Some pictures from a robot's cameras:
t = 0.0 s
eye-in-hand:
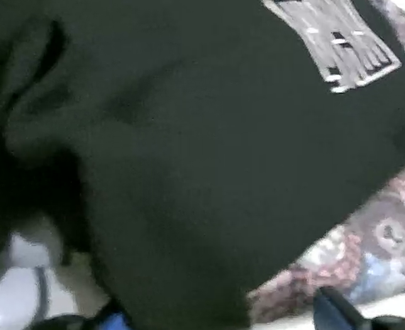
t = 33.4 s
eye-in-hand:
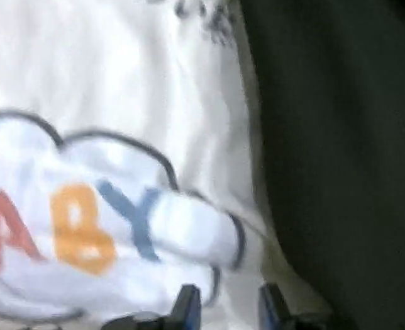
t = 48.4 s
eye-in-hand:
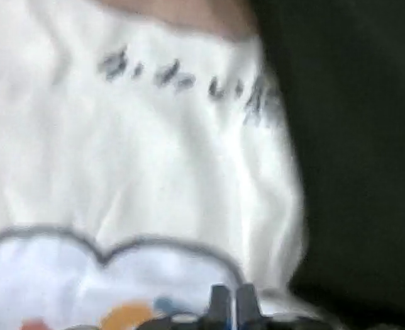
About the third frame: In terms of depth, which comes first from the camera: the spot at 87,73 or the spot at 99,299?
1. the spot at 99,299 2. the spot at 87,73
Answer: 1
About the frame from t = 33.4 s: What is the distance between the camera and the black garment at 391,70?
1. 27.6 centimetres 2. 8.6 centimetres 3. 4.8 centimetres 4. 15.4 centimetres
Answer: 1
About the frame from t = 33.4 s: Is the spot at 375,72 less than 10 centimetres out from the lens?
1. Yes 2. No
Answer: 2
